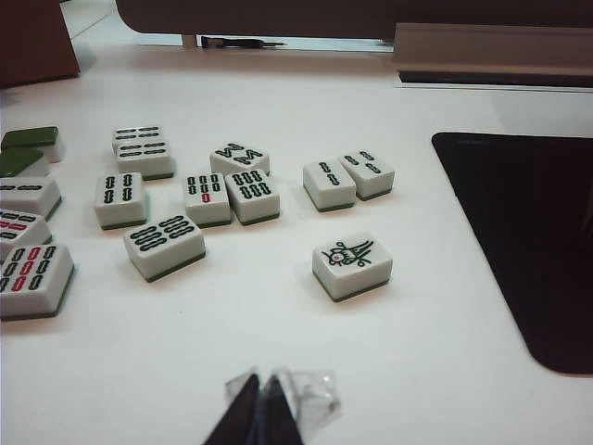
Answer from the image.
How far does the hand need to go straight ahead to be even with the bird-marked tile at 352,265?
~15.2 cm
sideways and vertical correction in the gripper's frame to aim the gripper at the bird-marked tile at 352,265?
3.8 cm to the right, 7.1 cm down
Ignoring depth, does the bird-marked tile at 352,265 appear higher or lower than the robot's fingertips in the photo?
higher
